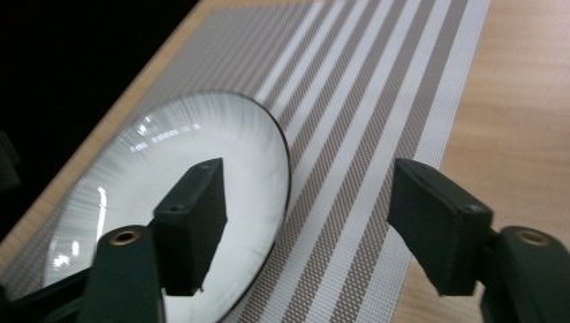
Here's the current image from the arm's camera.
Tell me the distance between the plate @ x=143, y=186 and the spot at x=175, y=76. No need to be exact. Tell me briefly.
Roughly 14cm.

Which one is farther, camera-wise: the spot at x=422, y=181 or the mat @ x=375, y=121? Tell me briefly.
The more distant is the mat @ x=375, y=121.

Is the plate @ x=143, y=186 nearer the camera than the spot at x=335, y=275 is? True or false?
false

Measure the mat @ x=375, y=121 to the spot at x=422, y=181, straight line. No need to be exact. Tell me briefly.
It comes to 11cm.

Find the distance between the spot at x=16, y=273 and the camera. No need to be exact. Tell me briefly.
Around 24cm.

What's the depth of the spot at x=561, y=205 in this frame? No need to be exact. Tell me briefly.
Depth: 13cm.

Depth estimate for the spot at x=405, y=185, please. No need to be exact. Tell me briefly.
Roughly 9cm from the viewpoint.

